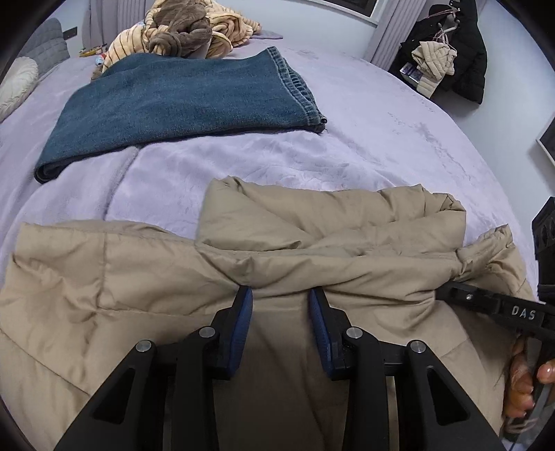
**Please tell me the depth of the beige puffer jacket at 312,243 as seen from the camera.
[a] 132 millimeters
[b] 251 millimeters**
a

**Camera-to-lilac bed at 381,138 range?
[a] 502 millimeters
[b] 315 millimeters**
b

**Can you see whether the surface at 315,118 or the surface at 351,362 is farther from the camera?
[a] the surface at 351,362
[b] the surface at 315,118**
b

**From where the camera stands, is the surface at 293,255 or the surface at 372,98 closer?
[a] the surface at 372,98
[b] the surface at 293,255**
b

